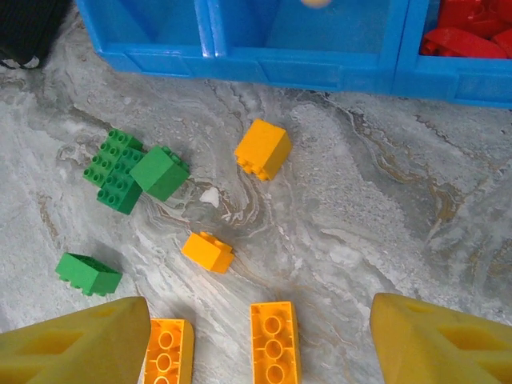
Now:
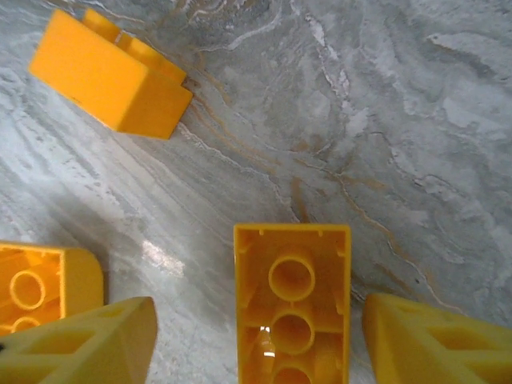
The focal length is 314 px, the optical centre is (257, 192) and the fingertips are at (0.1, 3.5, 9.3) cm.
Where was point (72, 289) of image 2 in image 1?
[185, 338]
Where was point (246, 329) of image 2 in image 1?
[256, 351]
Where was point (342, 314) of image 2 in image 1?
[291, 337]
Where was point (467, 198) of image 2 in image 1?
[345, 291]
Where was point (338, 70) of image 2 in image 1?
[289, 243]
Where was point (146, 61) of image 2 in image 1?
[220, 247]
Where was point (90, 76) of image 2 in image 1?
[202, 253]
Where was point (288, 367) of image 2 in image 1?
[273, 365]
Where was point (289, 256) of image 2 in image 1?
[271, 315]
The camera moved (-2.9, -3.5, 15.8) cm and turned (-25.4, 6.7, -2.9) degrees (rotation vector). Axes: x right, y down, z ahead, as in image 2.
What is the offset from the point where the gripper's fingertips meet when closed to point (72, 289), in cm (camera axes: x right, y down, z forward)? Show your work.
In image 1: (185, 338)
Lens distortion: small
With the camera's turn undone = (185, 338) rotated by (25.4, -6.7, 2.9) degrees = (150, 187)
Disparity in y = 187 − 289 = -102 px
Pixels from centre = 187 − 192 = -5 px
Depth = (focal length × move down − pixels from centre × move ahead) ÷ disparity = (314 × (-3.5) − (-5) × 15.8) ÷ (-102) = (-1099 − (-79)) ÷ (-102) = -1020 ÷ (-102) = 10.0 cm
Right of the camera = (x − centre x) × depth ÷ focal length = (72 − 257) × 10.0 ÷ 314 = -5.9 cm
Down from the camera = (y − centre y) × depth ÷ focal length = (289 − 192) × 10.0 ÷ 314 = 3.1 cm
Offset = (right, down, depth) − fingertips = (-5.9, 3.1, 10.0) − (0.1, 3.5, 9.3) = (-6.0, -0.4, 0.7) cm
Would closing now pinch that exact spot? no
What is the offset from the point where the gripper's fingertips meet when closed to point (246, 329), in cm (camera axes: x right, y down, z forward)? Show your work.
In image 1: (256, 351)
Lens distortion: small
With the camera's turn undone = (256, 351) rotated by (25.4, -6.7, 2.9) degrees = (217, 199)
Disparity in y = 199 − 329 = -130 px
Pixels from centre = 199 − 192 = 7 px
Depth = (focal length × move down − pixels from centre × move ahead) ÷ disparity = (314 × (-3.5) − 7 × 15.8) ÷ (-130) = (-1099 − 110.6) ÷ (-130) = -1209.6 ÷ (-130) = 9.3 cm
Right of the camera = (x − centre x) × depth ÷ focal length = (246 − 257) × 9.3 ÷ 314 = -0.3 cm
Down from the camera = (y − centre y) × depth ÷ focal length = (329 − 192) × 9.3 ÷ 314 = 4.1 cm
Offset = (right, down, depth) − fingertips = (-0.3, 4.1, 9.3) − (0.1, 3.5, 9.3) = (-0.4, 0.6, 0.0) cm
Would closing now pinch that exact spot? yes
